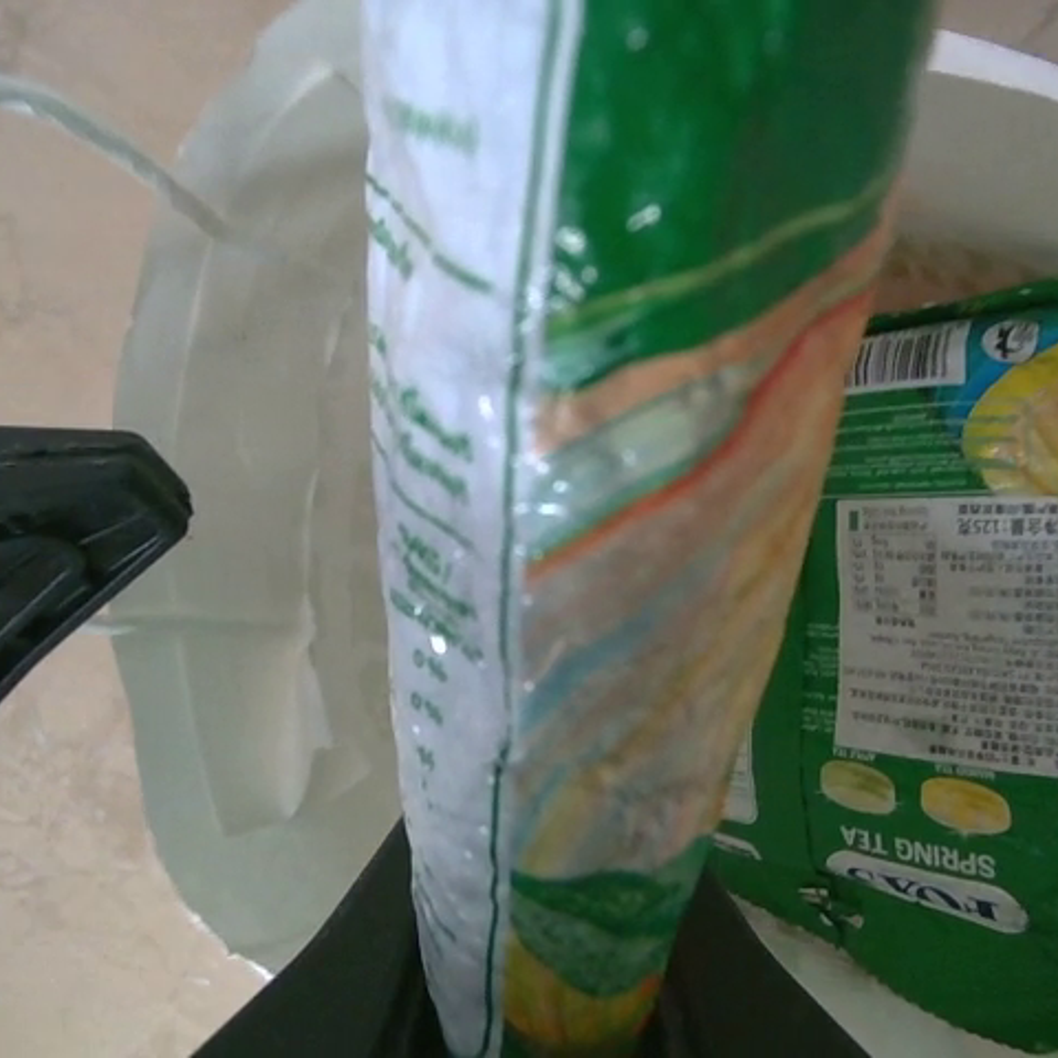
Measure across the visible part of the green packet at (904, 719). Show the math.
Real size ≈ 16.0 cm
Edge pixels: (903, 994), (907, 313)
Size in pixels = √((907 − 903)² + (994 − 313)²) = 681 px
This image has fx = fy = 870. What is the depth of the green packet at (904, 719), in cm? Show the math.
Distance from the camera = focal length × real size ÷ size in pixels = 870 × 16.0 ÷ 681 = 20.4 cm
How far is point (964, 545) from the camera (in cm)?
19.0
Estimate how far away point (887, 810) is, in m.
0.195
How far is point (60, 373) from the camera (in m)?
0.532
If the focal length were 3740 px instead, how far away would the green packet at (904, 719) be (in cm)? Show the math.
Distance from the camera = focal length × real size ÷ size in pixels = 3740 × 16.0 ÷ 681 = 87.9 cm
